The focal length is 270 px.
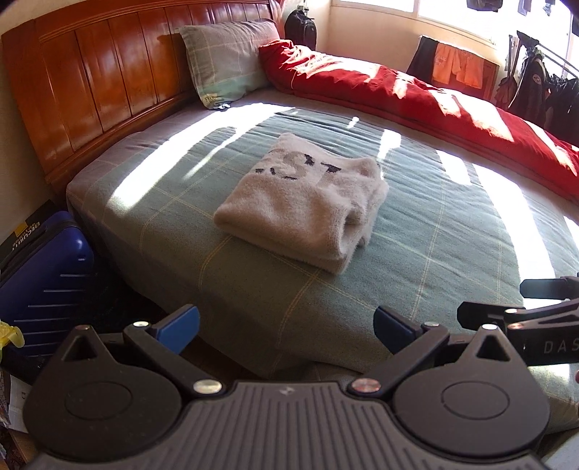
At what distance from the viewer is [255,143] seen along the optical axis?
0.668 m

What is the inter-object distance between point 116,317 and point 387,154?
0.859 metres

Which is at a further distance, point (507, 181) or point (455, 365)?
point (507, 181)

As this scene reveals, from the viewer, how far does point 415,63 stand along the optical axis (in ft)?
4.731

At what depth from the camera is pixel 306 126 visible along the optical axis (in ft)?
2.516

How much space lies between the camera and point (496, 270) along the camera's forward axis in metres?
0.398

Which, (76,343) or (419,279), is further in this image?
(419,279)

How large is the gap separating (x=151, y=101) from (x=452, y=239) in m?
0.993

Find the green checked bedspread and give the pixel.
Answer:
(434, 235)

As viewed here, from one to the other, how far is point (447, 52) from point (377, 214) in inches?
68.41

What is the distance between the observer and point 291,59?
0.998m

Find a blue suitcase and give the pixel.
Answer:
(43, 275)

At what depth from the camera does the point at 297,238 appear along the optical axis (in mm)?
354

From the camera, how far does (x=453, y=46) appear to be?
120.2 cm

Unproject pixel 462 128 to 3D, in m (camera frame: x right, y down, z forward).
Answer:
(0.629, -0.417, 0.756)

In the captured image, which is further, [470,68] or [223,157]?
[470,68]

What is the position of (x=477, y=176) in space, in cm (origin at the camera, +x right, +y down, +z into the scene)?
(58.0, -20.9, 65.9)

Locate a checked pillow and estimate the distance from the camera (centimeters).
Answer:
(228, 62), 85.5 centimeters

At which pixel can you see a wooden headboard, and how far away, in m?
(109,80), 0.589 m

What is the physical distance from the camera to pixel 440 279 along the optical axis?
38.4 centimetres

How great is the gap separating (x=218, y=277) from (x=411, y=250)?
319 millimetres

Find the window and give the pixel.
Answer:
(453,14)

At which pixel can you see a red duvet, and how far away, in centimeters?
(434,101), 79.1 centimeters
